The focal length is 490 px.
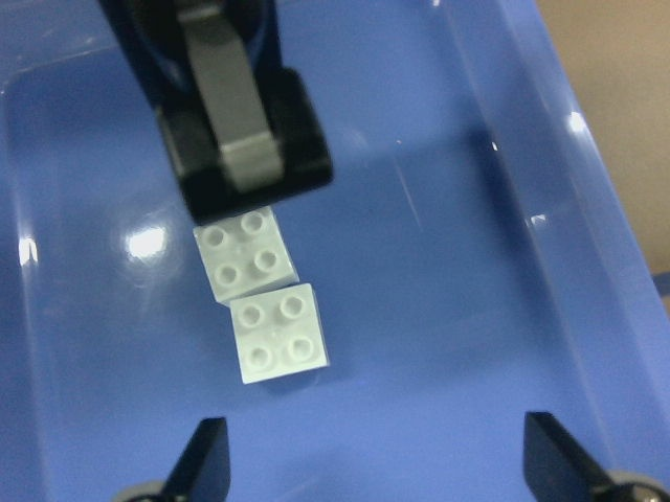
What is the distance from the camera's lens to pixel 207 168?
9.5cm

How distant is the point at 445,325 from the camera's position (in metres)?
0.201

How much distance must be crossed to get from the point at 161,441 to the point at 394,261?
11.9 centimetres

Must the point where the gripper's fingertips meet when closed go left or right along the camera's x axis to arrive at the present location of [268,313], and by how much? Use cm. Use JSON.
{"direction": "left", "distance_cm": 3.8}

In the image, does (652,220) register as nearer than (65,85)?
Yes

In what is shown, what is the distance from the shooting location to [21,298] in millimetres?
209

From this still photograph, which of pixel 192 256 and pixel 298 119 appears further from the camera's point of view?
pixel 192 256

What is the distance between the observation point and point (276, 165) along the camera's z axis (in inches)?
3.95

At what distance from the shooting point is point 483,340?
0.199 metres

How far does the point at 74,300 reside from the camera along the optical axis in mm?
209

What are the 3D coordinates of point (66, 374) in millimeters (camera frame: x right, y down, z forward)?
(-113, 52, 202)

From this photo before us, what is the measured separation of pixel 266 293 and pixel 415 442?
0.083 meters

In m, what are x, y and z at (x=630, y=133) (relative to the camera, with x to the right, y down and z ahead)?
(0.132, -0.053, 0.218)

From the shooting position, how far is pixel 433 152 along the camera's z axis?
218mm

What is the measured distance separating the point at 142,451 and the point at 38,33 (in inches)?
7.60

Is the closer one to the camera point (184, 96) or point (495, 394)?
point (184, 96)

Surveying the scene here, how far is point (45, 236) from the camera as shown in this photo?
216 mm

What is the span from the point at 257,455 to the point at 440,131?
15.9cm

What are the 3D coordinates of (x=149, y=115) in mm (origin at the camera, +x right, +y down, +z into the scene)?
(-88, -63, 227)

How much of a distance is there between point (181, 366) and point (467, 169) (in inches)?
5.85

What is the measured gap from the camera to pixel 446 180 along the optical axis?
215mm

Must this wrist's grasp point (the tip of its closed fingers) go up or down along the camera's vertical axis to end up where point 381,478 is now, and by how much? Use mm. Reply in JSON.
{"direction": "down", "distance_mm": 31}

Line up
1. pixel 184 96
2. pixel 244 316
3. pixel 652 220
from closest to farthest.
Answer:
1. pixel 184 96
2. pixel 244 316
3. pixel 652 220

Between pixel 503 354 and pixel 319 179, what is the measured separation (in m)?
0.127

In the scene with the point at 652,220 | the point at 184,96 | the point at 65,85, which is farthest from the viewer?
the point at 65,85

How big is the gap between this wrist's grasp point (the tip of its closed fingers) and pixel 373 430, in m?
0.035

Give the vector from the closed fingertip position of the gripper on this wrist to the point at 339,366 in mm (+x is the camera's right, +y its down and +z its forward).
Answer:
(-11, -10, 38)
